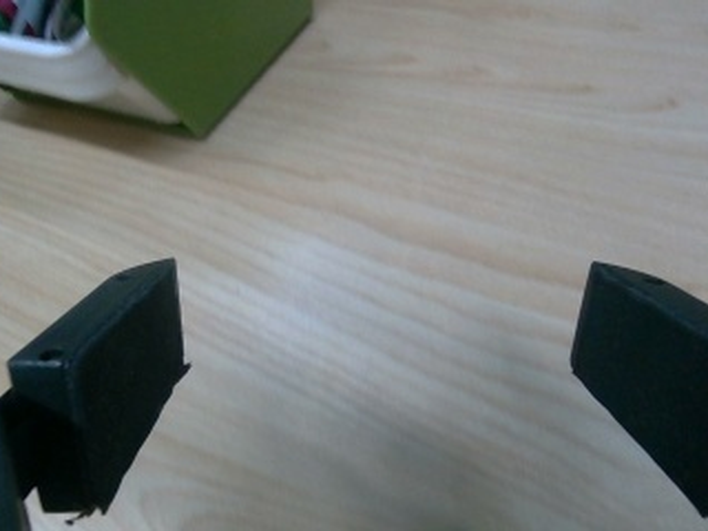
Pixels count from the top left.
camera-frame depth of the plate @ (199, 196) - not visible
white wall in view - false
